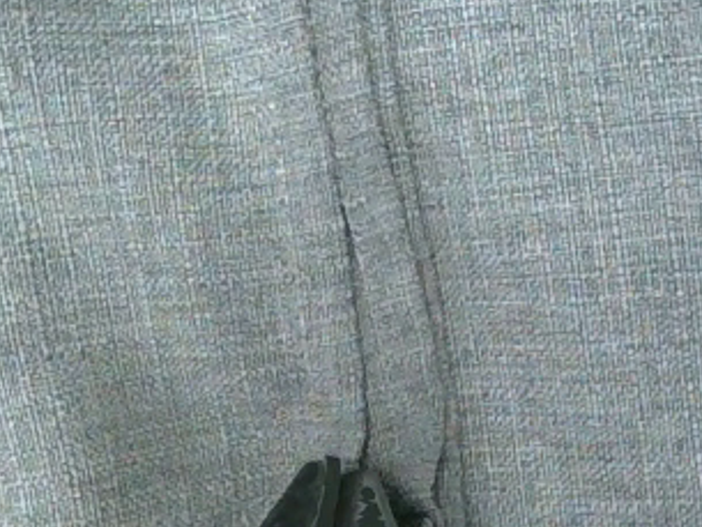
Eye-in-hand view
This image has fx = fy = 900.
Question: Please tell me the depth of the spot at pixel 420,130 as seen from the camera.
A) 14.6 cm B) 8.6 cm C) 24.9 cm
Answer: A

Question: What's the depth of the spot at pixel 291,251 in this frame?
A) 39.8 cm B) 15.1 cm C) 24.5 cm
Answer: B

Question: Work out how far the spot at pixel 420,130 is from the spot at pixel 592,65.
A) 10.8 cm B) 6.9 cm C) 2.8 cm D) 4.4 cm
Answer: C

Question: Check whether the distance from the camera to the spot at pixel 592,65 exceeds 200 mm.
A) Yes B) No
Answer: B

